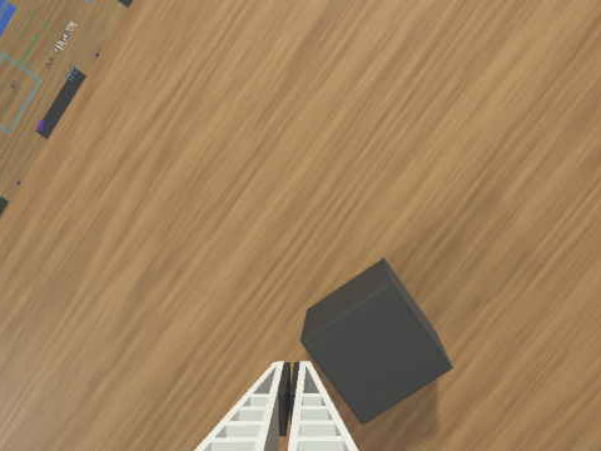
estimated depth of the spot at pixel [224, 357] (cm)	25.8
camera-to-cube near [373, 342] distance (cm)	20.8
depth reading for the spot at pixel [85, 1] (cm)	109.6
